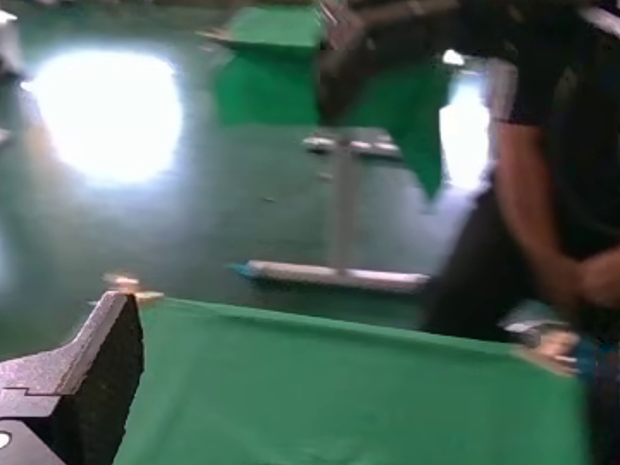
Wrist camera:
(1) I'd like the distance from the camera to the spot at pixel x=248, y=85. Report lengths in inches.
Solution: 77.1 inches
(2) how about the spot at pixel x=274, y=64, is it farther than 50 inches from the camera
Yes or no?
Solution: yes
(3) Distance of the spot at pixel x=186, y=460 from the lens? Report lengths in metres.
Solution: 0.730 metres
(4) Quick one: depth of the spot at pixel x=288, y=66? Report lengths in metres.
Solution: 1.904 metres
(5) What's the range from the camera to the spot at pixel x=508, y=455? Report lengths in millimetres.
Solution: 733 millimetres
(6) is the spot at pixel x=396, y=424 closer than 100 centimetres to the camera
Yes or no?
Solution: yes
